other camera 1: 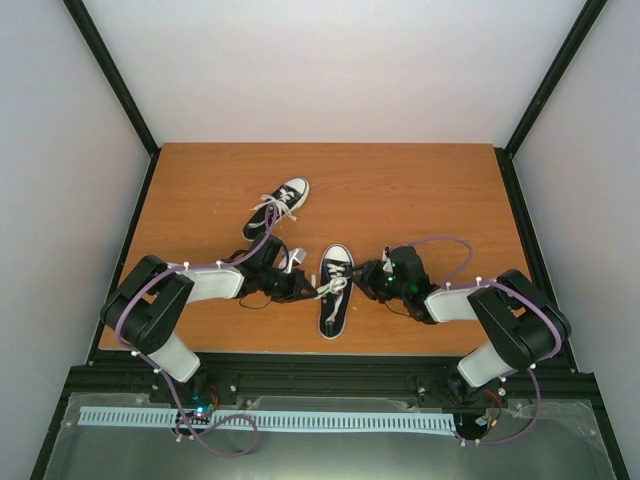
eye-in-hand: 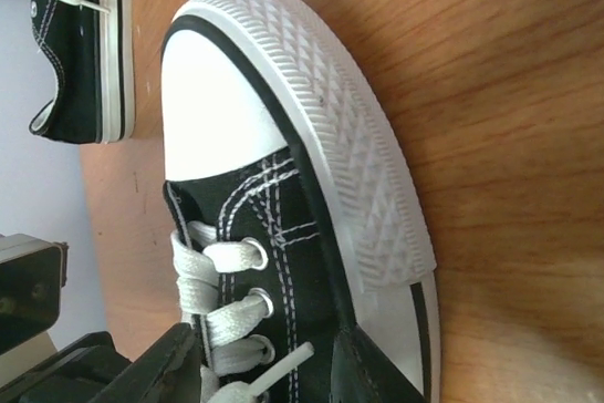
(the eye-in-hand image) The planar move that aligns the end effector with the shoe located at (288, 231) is 0.1 in right and 0.8 in up.
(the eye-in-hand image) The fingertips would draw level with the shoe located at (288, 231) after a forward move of 0.7 in.
